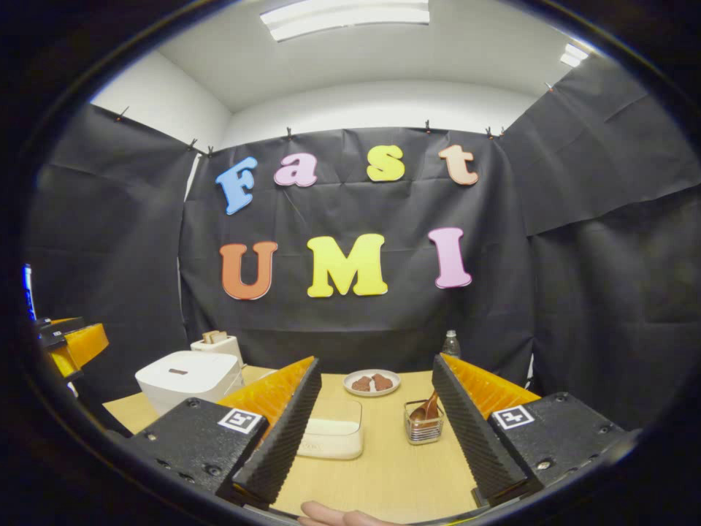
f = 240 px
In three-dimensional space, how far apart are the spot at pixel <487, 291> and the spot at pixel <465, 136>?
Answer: 103.9 cm
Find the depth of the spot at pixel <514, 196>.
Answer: 98.8 cm
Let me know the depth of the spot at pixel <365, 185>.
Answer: 109.3 cm
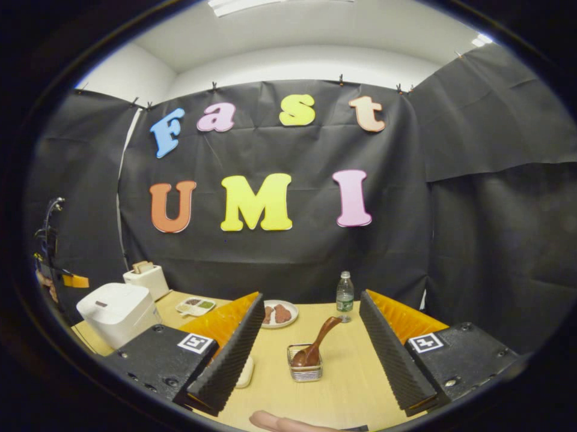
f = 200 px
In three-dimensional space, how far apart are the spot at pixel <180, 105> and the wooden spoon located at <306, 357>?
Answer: 151.5 cm
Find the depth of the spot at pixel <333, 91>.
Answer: 91.8 cm
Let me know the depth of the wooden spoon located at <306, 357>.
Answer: 32.3 cm
